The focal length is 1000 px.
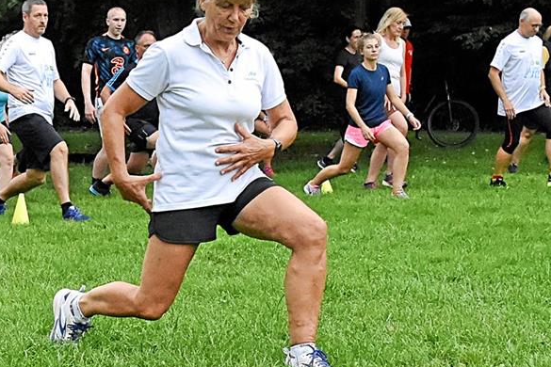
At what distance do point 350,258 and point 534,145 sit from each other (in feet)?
37.1

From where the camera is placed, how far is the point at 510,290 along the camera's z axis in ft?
20.5

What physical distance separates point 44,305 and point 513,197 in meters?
6.22

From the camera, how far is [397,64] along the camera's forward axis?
1208 cm

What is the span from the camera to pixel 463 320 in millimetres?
5486

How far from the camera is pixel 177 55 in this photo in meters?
4.45

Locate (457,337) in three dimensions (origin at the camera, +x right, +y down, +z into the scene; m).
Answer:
(0.93, 0.79, 5.16)

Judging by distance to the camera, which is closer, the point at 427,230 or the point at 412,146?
the point at 427,230

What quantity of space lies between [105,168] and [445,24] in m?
13.2

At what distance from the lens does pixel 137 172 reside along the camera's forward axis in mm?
11757

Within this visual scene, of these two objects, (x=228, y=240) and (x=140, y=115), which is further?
(x=140, y=115)

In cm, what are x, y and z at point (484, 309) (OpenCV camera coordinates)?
(120, 72, 578)

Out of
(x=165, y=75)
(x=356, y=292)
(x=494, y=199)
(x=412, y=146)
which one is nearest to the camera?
(x=165, y=75)

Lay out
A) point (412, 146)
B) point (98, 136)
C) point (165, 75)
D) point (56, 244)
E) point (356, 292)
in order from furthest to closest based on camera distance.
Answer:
point (98, 136)
point (412, 146)
point (56, 244)
point (356, 292)
point (165, 75)

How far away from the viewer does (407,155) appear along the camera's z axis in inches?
427

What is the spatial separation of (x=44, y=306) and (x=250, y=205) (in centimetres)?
200

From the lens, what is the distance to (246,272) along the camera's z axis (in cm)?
696

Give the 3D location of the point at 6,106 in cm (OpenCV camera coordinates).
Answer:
(-303, -86, 1125)

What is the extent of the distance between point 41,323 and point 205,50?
2.00 meters

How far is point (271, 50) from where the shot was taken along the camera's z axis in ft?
65.4

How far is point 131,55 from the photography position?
11.5m

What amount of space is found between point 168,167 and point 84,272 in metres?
2.65

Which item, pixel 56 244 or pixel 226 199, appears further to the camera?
pixel 56 244
